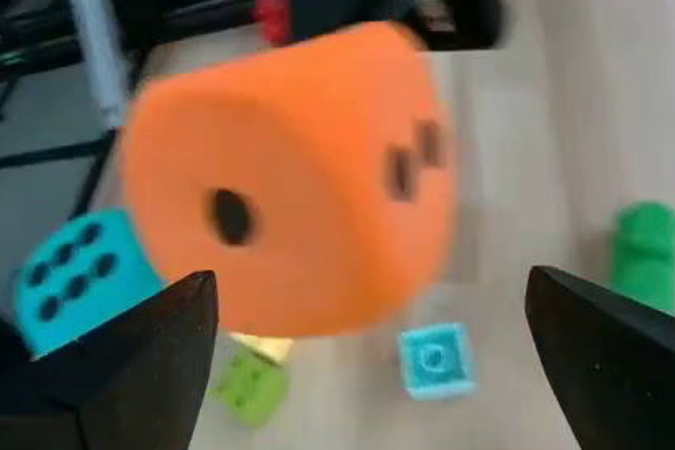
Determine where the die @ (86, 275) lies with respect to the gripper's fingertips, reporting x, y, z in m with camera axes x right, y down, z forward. (-0.150, 0.019, 0.191)
